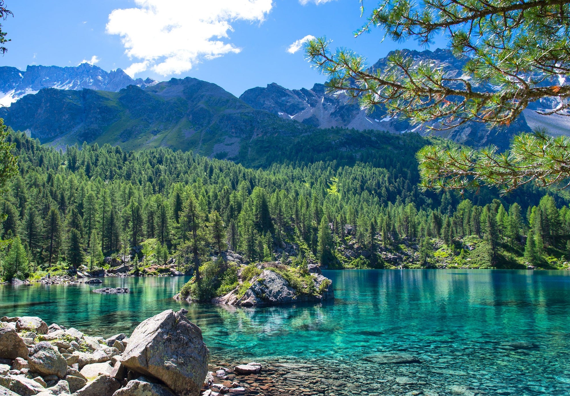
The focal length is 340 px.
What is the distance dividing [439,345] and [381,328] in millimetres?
6294

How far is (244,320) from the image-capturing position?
33.4m

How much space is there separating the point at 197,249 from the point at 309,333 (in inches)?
1372

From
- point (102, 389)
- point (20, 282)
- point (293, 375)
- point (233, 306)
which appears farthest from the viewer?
point (20, 282)

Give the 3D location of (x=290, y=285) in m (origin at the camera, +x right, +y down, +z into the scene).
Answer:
(0.74, 12.15, 47.39)

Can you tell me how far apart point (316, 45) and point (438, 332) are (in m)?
26.2

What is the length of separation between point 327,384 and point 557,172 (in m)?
13.0

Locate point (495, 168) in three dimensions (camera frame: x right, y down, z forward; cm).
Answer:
(598, -83, 972)

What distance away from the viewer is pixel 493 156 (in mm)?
9938

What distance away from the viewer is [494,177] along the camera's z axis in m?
9.66

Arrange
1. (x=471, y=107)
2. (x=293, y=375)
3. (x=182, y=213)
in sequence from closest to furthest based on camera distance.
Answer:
1. (x=471, y=107)
2. (x=293, y=375)
3. (x=182, y=213)

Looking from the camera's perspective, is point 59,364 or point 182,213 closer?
point 59,364

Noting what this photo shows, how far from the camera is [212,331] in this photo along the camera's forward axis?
92.4 ft

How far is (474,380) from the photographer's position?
55.0 ft

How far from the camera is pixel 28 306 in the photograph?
39.3 m

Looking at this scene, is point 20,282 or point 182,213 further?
point 20,282

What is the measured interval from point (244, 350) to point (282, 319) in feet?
38.5

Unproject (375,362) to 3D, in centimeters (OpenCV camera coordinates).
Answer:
(519, 946, 1966)

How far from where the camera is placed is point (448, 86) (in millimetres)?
9549

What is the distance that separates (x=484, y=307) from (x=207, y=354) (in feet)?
126

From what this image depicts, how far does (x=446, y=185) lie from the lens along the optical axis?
10.5 m

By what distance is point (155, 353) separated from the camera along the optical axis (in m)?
12.3

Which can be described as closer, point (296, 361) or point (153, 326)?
point (153, 326)
